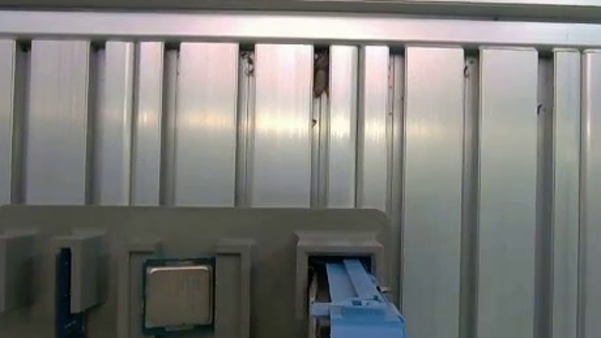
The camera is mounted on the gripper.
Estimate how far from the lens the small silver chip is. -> I'd say 10.0 inches.
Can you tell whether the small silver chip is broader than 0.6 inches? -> Yes
